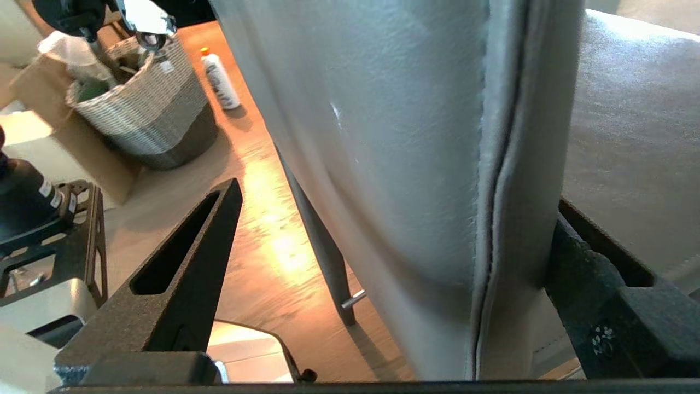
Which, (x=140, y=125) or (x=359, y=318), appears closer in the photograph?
(x=359, y=318)

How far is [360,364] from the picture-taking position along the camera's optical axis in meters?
0.746

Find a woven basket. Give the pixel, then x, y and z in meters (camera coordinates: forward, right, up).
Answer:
(142, 109), at (1.094, -0.663, 0.277)

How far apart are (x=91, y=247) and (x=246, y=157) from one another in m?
0.893

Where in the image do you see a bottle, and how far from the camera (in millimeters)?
(218,82), 1474 millimeters

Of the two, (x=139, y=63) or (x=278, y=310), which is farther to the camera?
(x=139, y=63)

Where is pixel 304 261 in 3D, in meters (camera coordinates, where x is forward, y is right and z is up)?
(0.954, -0.132, -0.174)

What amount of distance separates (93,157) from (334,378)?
1.005 metres

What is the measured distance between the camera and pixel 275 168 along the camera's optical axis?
1.260 m

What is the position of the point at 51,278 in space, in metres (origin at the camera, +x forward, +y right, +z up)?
(0.421, -0.369, -0.099)

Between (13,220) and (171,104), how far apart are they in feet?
2.782

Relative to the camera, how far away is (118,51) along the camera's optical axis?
1122 mm

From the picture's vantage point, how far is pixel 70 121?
3.402 feet

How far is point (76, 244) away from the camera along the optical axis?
0.462m

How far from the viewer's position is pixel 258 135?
4.653ft

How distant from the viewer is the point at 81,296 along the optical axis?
1.312 feet

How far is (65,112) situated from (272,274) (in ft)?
2.608

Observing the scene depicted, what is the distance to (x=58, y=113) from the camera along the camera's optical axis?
1.008 m
